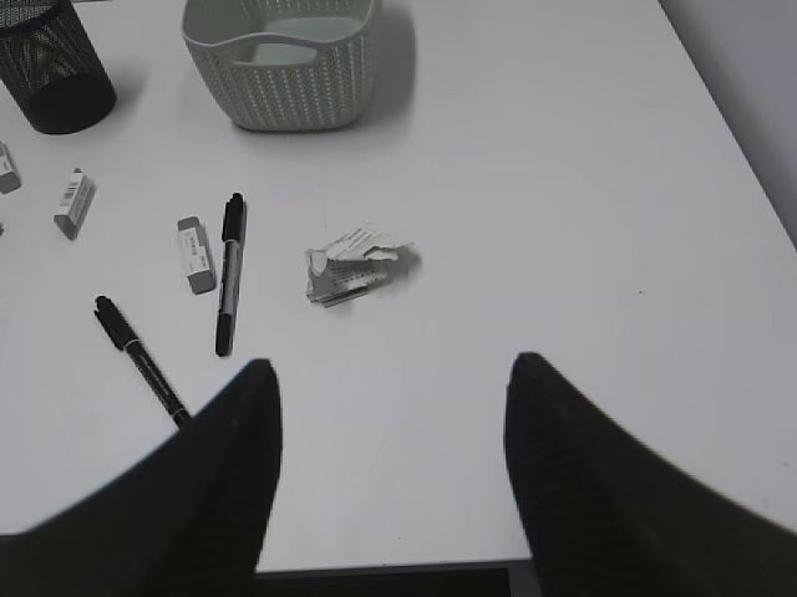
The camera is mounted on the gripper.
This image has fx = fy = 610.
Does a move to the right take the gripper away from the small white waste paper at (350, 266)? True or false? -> true
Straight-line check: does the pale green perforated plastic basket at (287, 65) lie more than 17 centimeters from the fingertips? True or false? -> true
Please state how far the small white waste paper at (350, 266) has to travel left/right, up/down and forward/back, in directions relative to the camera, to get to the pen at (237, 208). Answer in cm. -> left 8.8 centimeters, up 4.4 centimeters and forward 4.7 centimeters
